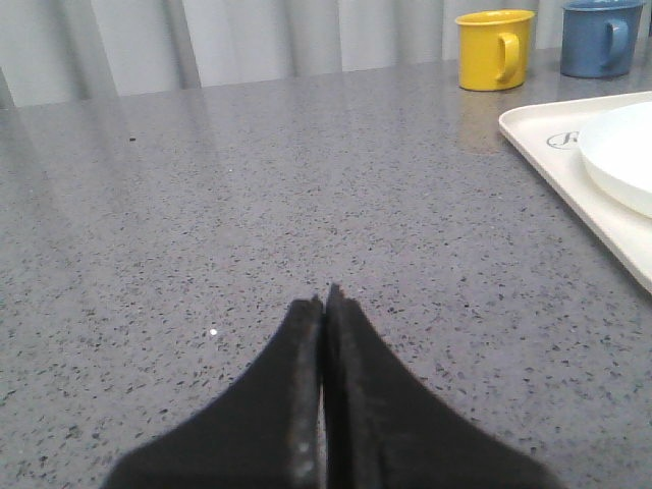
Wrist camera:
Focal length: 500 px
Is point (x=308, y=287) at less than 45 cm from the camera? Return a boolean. True
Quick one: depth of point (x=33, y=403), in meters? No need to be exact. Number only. 0.20
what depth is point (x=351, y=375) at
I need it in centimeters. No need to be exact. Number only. 8
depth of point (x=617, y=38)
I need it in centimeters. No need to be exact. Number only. 48
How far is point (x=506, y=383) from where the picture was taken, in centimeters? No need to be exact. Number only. 18
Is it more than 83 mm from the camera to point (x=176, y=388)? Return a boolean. True
